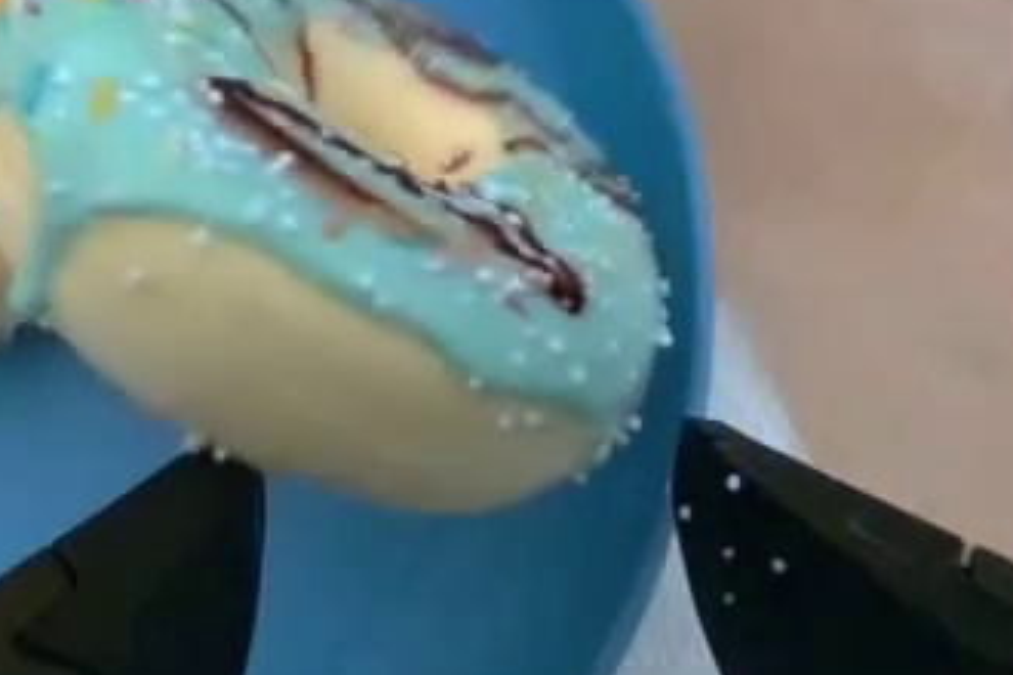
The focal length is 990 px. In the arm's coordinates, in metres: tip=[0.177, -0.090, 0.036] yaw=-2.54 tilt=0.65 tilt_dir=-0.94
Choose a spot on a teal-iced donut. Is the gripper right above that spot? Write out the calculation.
Teal-iced donut: pixel (323, 194)
Going straight down, the gripper lands at: (472, 461)
Error right in the image ~ -0.014 m
Error up in the image ~ 0.016 m
Image right, in the arm's axes = (cos(yaw), sin(yaw)) = (cos(-2.54), sin(-2.54)) = (-0.824, -0.566)
Image up, in the arm's axes = (-sin(yaw), cos(yaw)) = (0.566, -0.824)
Move = error right * image right + error up * image up = -0.014 * (-0.824, -0.566) + 0.016 * (0.566, -0.824) = (0.021, -0.005) m
New position = tip + move = (0.177, -0.090) + (0.021, -0.005) = (0.198, -0.095) m
Distance to move = sqrt(0.021**2 + (-0.005)**2) = 0.022 m
Lined up (within 0.02 m)? 0.022 >= 0.02, so no
